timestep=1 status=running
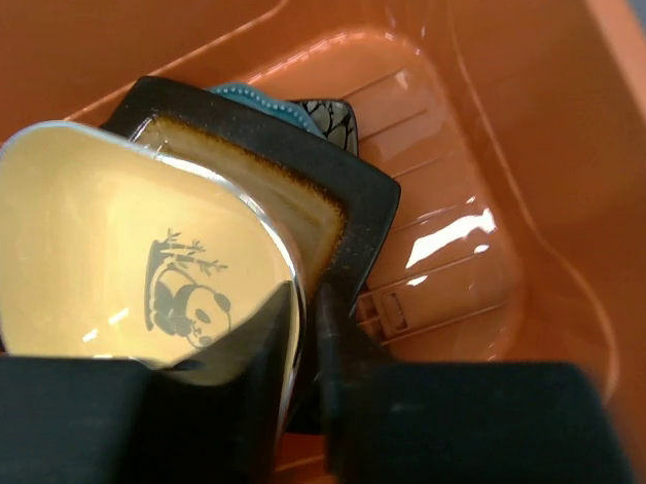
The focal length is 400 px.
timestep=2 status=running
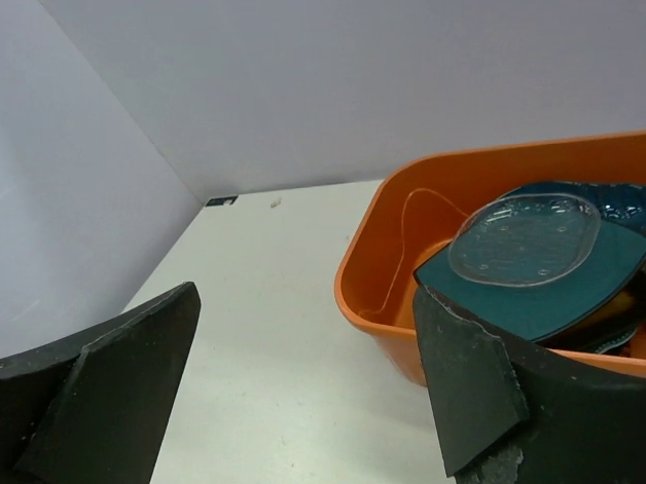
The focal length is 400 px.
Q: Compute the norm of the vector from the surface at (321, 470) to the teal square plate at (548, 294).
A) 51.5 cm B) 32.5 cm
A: B) 32.5 cm
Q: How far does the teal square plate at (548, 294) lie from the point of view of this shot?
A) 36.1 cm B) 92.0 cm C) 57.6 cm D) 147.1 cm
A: A) 36.1 cm
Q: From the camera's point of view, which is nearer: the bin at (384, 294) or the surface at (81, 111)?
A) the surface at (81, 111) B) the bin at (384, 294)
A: B) the bin at (384, 294)
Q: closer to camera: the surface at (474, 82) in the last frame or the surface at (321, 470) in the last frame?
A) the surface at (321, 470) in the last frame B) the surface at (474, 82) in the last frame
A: A) the surface at (321, 470) in the last frame
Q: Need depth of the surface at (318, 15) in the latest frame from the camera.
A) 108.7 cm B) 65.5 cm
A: B) 65.5 cm
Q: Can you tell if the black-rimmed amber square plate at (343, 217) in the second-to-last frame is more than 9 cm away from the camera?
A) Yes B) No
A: A) Yes
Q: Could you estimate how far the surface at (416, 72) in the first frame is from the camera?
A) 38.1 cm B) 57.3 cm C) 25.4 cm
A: C) 25.4 cm
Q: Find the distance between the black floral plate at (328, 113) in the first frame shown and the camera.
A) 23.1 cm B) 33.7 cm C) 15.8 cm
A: A) 23.1 cm
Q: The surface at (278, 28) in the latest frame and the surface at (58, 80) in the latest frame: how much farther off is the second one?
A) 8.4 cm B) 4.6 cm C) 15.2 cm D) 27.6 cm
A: C) 15.2 cm
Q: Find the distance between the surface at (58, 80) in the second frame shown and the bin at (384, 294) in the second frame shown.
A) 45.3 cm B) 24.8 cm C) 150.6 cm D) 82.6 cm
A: D) 82.6 cm
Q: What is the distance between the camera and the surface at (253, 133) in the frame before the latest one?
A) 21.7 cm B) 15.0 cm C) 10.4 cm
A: A) 21.7 cm
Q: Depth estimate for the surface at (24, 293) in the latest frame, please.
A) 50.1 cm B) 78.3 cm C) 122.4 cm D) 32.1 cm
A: B) 78.3 cm
